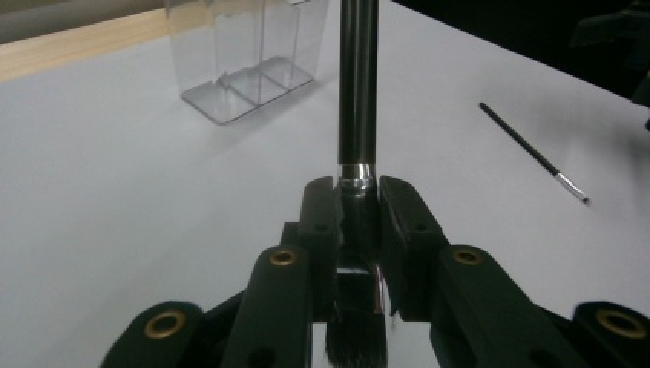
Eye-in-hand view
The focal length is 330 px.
Who's closer to the camera, pixel (177, 43) or the brush at pixel (357, 85)? Tell me briefly.
The brush at pixel (357, 85), it seems.

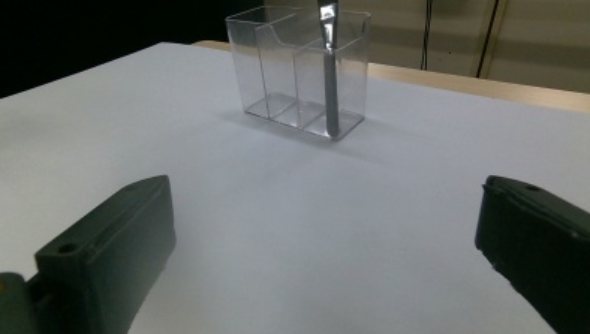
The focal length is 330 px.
Who's closer to the camera, the organiser at pixel (297, 69) or pixel (51, 90)? Tell me briefly.
The organiser at pixel (297, 69), it seems.

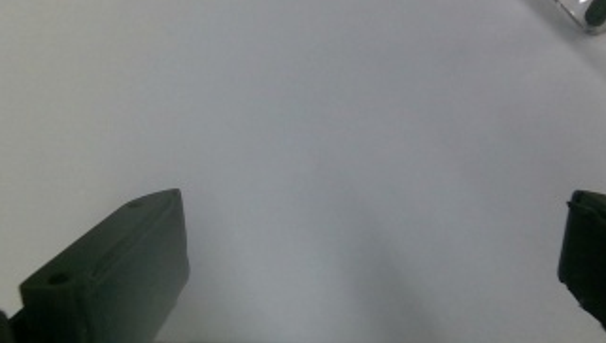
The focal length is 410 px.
Who's closer to the camera, pixel (350, 319) or pixel (486, 151)? Tell me briefly.
Pixel (350, 319), it seems.

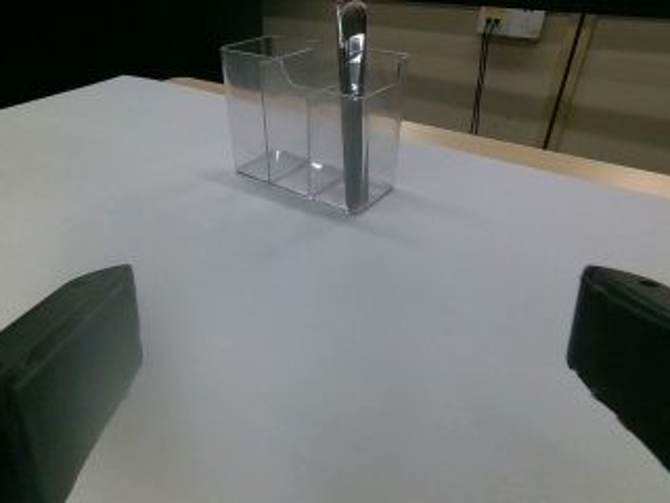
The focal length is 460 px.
Who's closer to the camera, pixel (252, 239) or pixel (287, 290)? Tell me briefly.
Pixel (287, 290), it seems.

